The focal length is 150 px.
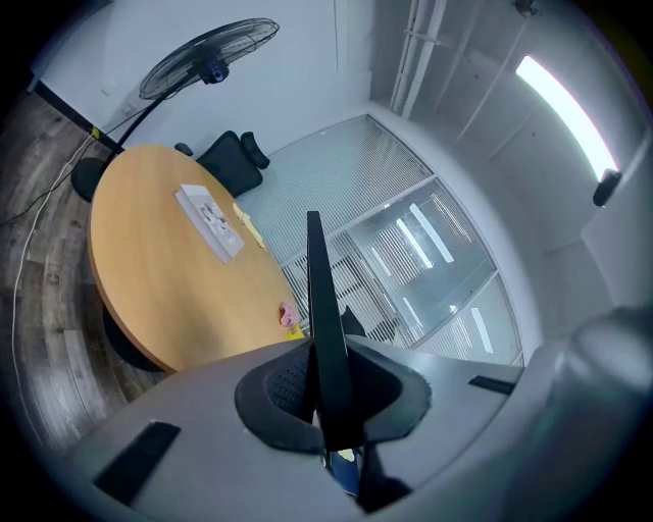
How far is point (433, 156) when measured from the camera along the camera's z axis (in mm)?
1235

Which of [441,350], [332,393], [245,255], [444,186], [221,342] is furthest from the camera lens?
[444,186]

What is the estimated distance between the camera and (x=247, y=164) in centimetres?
107.3

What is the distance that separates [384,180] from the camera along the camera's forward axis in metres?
1.22

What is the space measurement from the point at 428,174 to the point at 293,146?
1362 millimetres

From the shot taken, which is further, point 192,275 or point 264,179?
point 264,179

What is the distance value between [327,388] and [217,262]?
469mm

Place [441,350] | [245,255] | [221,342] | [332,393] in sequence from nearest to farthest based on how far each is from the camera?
[332,393], [221,342], [245,255], [441,350]

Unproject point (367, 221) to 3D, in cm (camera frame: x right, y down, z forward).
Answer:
(32.3, -30.6, 118.3)

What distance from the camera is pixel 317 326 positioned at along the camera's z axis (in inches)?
3.48

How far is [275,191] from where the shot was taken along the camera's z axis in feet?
4.07

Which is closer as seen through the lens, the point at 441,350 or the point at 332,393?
the point at 332,393

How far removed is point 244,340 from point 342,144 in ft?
5.60

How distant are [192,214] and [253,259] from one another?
1.165 ft

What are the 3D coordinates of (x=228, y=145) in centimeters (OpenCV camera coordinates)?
(-76.3, -88.5, 89.6)

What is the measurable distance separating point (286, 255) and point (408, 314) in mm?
1037

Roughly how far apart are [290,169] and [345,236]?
81.2 cm

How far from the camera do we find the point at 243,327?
13.98 inches

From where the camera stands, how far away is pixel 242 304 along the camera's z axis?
41.1 centimetres

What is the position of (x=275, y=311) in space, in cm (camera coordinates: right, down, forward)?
(-21.2, 21.3, 60.0)

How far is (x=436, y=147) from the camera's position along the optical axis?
1256 millimetres

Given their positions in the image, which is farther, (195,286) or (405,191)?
(405,191)

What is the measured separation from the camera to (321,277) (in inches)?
4.30
